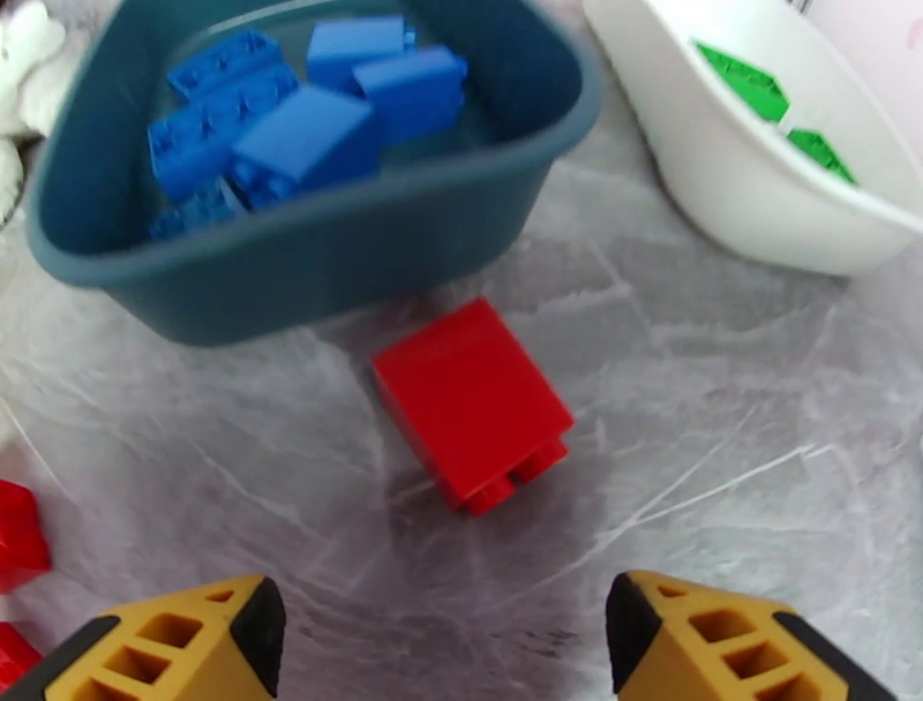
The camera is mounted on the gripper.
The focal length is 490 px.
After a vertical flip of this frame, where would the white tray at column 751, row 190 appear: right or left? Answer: Right.
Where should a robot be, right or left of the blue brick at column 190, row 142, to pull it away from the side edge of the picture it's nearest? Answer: Right.
